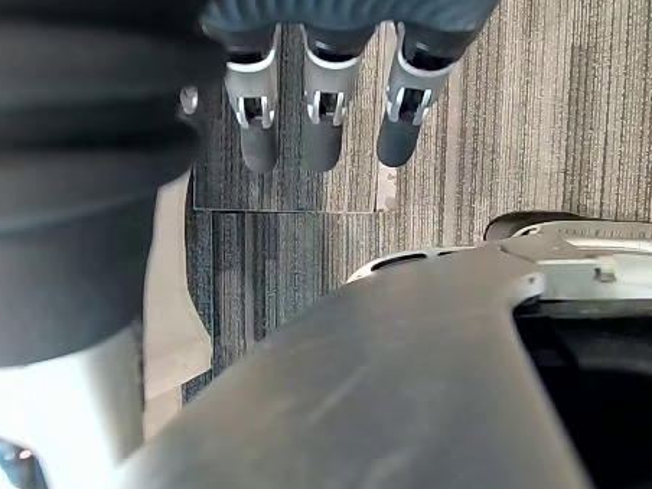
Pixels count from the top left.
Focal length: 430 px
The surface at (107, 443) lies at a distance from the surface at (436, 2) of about 10.0 centimeters.
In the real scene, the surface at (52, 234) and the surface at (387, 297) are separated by 7.4 centimeters, point to point.
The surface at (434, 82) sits 14.3 centimeters from the camera.
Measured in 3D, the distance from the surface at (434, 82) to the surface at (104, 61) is 11.6 centimeters.
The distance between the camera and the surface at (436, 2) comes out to 8.3 centimeters.
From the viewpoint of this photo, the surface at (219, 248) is 65.1 centimeters away.
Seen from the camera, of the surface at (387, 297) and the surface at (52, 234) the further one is the surface at (387, 297).
